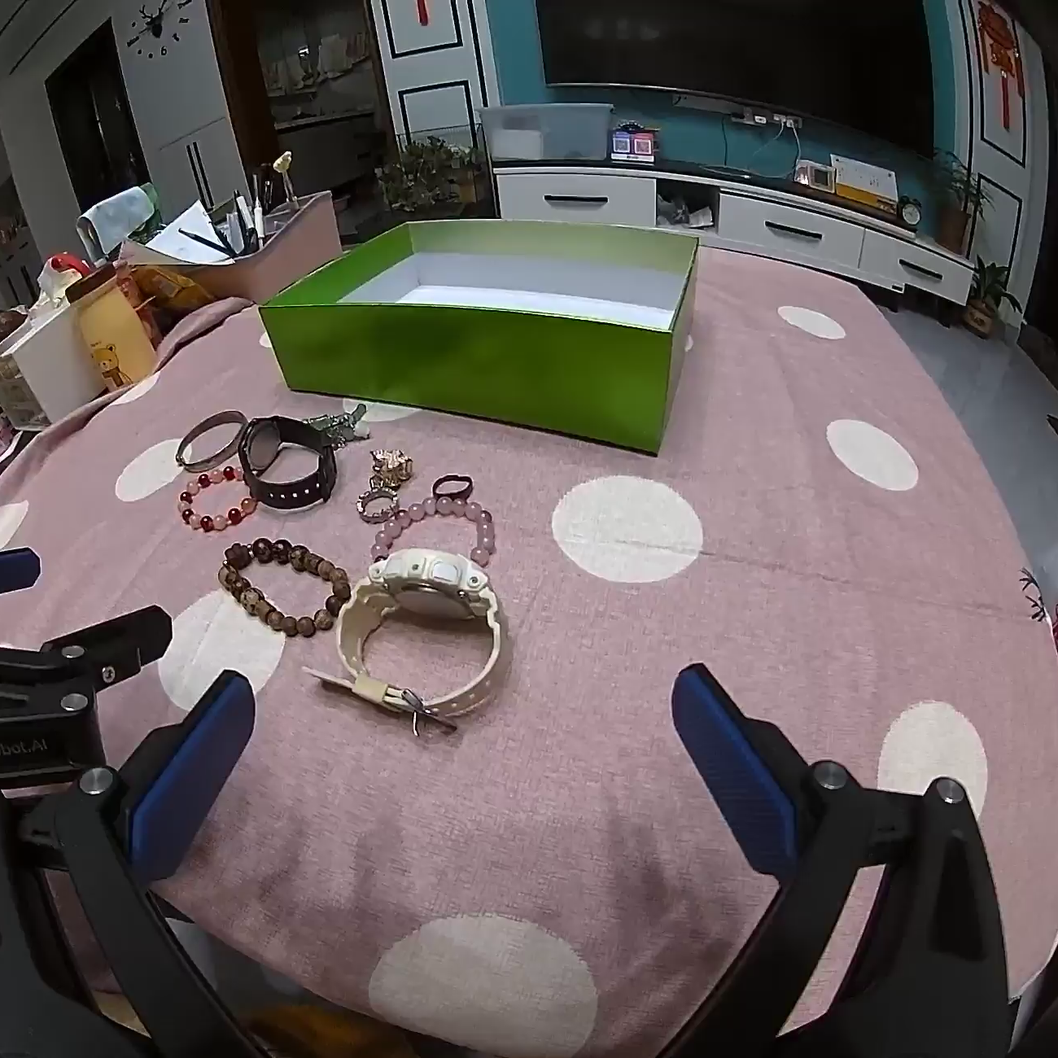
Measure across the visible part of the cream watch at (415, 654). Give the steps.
Actual span ≈ 6.1 cm
Opposite edges: (384, 707), (471, 562)
Apparent span = √((471 − 384)² + (707 − 562)²) = 169 px
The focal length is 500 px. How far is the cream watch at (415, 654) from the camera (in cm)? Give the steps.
Distance = focal length × actual span / apparent span = 500 × 6.1 / 169 = 18.0 cm
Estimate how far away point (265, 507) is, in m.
0.275
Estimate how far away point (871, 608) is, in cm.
17.5
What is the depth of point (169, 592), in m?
0.239
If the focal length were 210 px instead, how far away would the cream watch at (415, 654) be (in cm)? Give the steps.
Distance = focal length × actual span / apparent span = 210 × 6.1 / 169 = 7.6 cm
